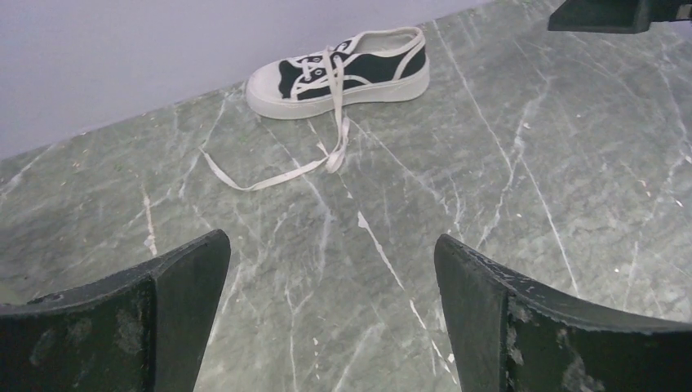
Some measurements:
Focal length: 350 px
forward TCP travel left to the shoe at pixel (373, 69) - 12.6 inches.
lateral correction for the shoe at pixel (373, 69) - Right.
